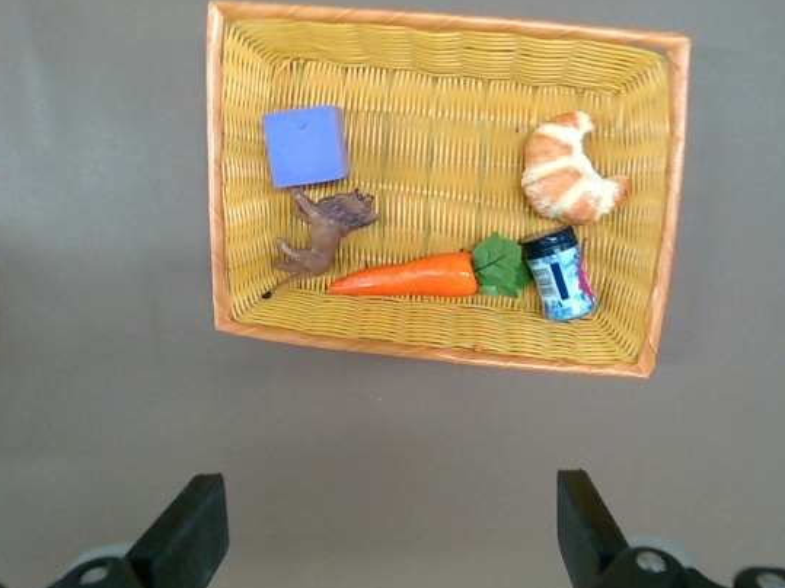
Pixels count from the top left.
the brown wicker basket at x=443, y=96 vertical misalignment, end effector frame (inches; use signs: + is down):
-7.1
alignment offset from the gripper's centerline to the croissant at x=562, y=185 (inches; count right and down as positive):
(4.9, -3.9)
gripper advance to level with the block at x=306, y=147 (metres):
0.327
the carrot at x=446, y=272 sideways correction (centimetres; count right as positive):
2.7
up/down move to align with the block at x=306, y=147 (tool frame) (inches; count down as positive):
-5.1
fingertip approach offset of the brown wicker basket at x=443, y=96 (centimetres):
37.6
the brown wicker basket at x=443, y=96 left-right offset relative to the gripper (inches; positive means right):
1.0
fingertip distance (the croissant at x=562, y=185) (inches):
14.4
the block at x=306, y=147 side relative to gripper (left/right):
left
